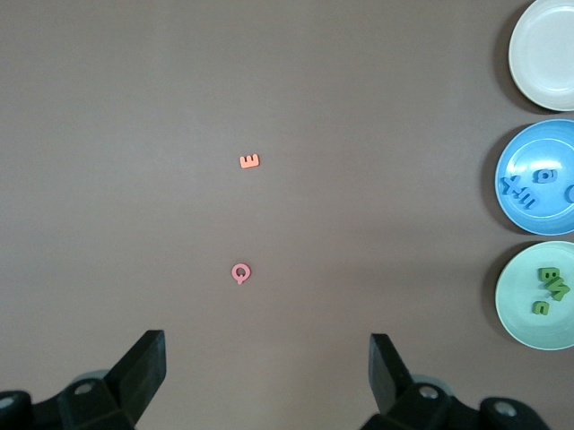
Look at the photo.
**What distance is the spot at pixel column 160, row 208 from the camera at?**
About 63.9 cm from the camera.

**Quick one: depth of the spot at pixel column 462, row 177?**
Estimated at 61.6 cm.

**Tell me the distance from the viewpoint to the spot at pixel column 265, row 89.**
About 61.2 cm from the camera.

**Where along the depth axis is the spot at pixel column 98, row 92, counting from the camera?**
It's 62.2 cm away.

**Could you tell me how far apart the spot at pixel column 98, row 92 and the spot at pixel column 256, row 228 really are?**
My estimate is 37.6 cm.

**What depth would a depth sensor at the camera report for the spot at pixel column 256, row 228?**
Looks like 63.7 cm.

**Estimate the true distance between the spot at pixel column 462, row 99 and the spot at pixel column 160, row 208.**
My estimate is 57.2 cm.

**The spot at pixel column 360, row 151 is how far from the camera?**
Roughly 61.7 cm from the viewpoint.

